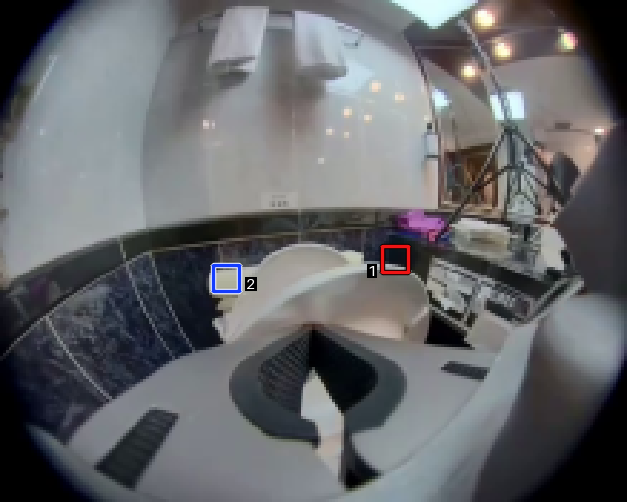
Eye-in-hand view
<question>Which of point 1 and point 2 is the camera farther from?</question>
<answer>point 1</answer>
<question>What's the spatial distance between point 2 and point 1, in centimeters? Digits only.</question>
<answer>57.5</answer>
